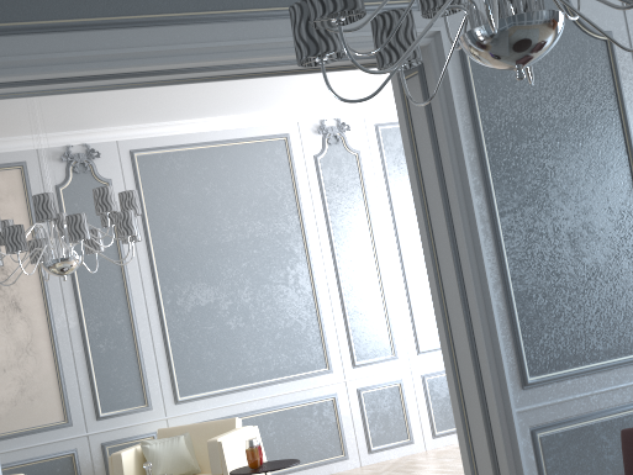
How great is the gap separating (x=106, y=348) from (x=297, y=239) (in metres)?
1.72

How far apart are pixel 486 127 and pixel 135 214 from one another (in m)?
2.23

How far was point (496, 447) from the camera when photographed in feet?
14.8

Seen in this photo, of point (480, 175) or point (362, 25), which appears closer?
point (362, 25)

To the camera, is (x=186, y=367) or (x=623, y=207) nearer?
(x=623, y=207)

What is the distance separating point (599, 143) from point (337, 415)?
3882 millimetres

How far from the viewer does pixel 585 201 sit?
4.84 m

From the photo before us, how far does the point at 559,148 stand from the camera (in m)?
4.81

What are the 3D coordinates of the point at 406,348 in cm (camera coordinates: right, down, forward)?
(70, 87, 862)

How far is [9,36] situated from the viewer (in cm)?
375

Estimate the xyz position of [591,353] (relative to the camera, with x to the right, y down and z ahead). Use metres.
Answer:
(1.15, 0.49, 4.73)

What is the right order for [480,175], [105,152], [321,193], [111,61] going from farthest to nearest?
[321,193] → [105,152] → [480,175] → [111,61]

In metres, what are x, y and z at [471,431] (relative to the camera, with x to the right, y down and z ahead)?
(0.65, 0.82, 4.65)

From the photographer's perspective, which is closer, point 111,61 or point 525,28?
point 525,28

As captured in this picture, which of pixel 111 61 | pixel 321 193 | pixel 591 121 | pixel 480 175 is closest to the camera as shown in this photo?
pixel 111 61

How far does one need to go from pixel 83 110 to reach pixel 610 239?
3.55 metres

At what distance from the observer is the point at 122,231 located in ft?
19.2

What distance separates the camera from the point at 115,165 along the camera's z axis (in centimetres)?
770

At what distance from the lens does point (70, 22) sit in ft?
12.6

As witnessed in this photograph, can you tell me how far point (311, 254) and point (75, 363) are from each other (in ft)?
6.63

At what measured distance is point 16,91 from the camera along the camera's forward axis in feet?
13.0

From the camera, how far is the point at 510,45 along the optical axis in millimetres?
2484

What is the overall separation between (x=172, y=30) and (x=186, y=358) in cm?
405
